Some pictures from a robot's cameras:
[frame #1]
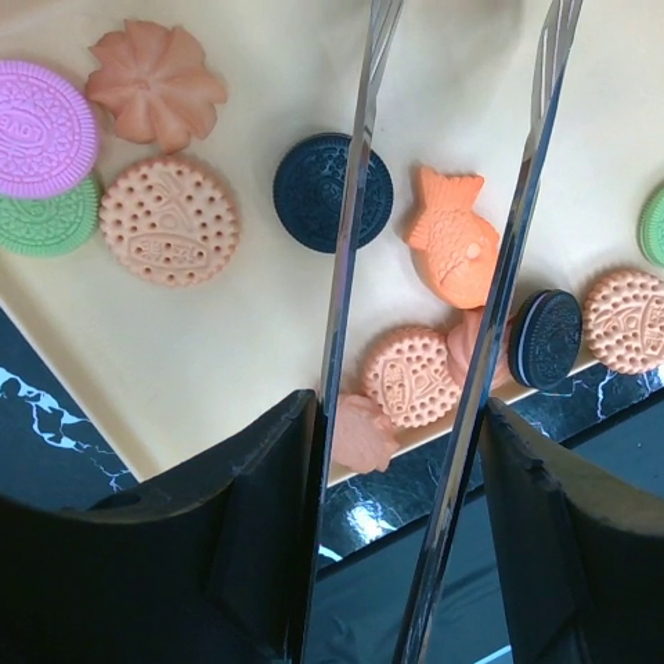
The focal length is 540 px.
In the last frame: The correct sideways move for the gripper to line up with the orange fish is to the right.
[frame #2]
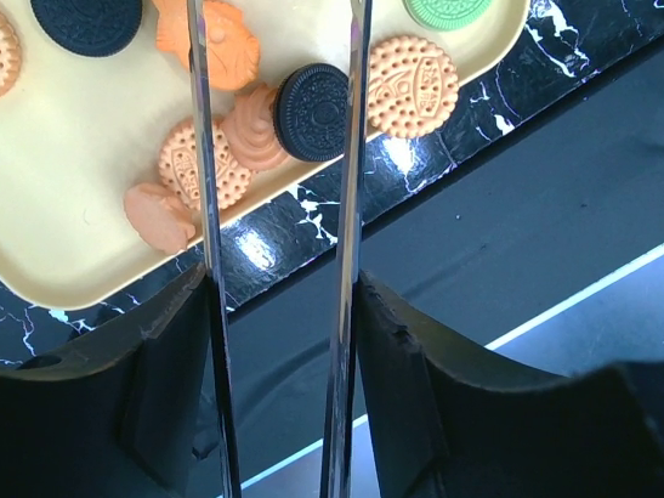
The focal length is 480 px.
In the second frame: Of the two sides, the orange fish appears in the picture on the left.
